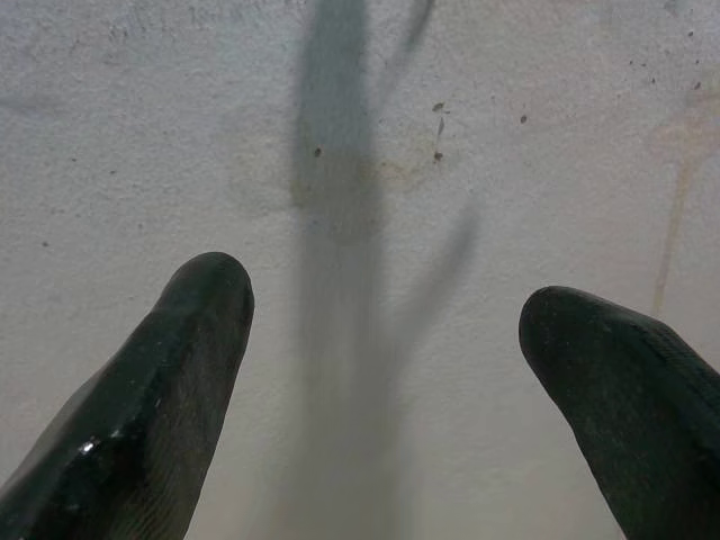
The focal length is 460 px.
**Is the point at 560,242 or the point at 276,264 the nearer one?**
point at 276,264

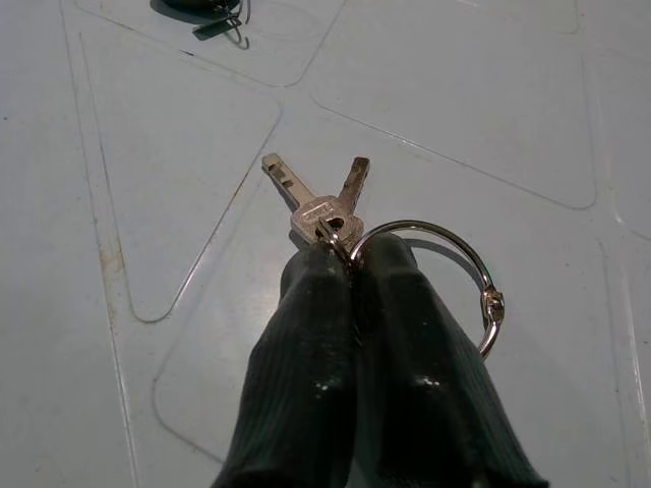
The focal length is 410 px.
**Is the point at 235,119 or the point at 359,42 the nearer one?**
point at 235,119

